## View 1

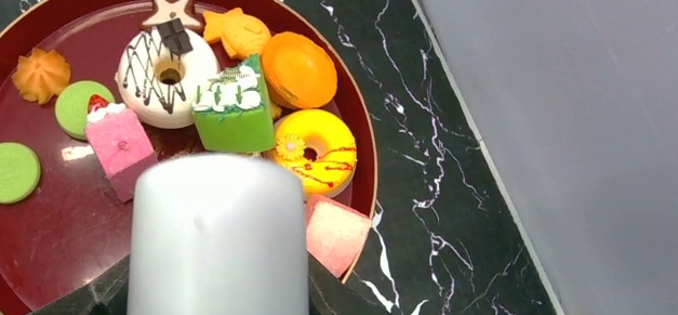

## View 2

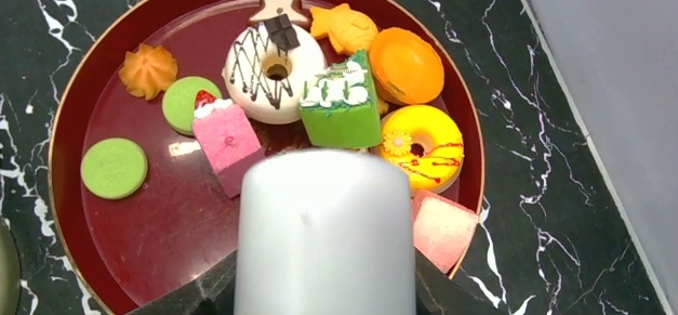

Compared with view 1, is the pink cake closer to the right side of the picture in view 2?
yes
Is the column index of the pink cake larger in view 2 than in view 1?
yes
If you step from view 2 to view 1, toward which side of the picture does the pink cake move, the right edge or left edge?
left edge
